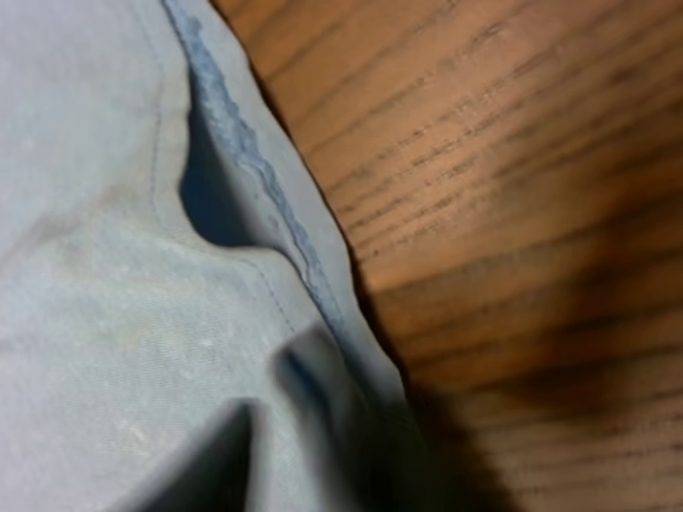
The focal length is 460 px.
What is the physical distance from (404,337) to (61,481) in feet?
0.491

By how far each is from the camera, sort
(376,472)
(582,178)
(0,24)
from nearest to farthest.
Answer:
(582,178) → (376,472) → (0,24)

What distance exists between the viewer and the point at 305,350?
0.369ft

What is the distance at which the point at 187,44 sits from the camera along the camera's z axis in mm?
112

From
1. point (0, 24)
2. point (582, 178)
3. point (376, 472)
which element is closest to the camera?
point (582, 178)

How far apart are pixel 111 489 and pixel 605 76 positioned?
18.6cm

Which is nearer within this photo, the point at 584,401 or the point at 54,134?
the point at 584,401

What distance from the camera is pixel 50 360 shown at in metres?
0.157

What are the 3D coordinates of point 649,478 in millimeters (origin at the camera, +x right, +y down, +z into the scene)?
(61, 44, 94)

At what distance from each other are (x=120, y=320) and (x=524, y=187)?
0.391 ft

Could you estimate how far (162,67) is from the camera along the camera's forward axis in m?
0.116

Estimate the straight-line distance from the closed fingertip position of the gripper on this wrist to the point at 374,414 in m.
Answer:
0.020

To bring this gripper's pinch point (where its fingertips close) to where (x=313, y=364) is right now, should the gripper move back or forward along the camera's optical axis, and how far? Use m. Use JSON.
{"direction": "forward", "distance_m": 0.018}

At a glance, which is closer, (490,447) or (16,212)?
(490,447)

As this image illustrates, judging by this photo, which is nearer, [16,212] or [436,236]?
[436,236]

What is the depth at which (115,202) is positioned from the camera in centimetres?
12.6

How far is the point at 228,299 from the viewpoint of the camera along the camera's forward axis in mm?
119

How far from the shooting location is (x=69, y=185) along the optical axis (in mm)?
138

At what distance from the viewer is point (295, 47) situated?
104mm

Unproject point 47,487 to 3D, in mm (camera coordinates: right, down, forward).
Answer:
(-114, 90, 172)

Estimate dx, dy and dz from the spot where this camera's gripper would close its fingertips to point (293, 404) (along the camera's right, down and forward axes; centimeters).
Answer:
(-0.7, 0.4, 2.3)

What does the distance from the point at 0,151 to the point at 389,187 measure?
0.133m

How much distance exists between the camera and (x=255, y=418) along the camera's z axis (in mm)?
82

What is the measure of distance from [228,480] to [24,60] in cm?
14.3

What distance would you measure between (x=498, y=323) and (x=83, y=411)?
5.54 inches

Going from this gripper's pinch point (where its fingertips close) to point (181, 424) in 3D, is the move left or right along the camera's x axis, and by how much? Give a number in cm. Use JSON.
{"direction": "left", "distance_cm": 4.3}

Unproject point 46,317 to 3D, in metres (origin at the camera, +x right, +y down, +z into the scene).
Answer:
(-0.102, 0.021, 0.153)
